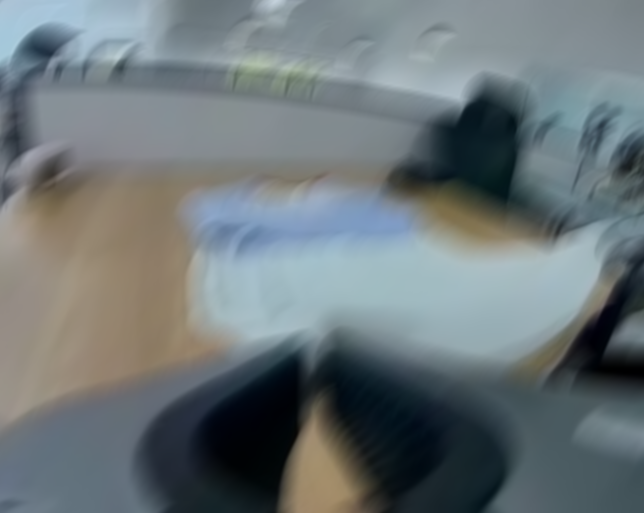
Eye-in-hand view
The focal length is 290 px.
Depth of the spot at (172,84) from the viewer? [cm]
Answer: 61.5 cm
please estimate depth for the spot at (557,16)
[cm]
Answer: 327.5 cm
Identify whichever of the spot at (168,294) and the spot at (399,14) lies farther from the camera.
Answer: the spot at (399,14)
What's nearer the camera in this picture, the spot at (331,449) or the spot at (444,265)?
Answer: the spot at (331,449)
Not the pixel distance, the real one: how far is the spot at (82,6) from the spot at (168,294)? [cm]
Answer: 558.5 cm
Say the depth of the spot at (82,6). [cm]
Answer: 263.7 cm
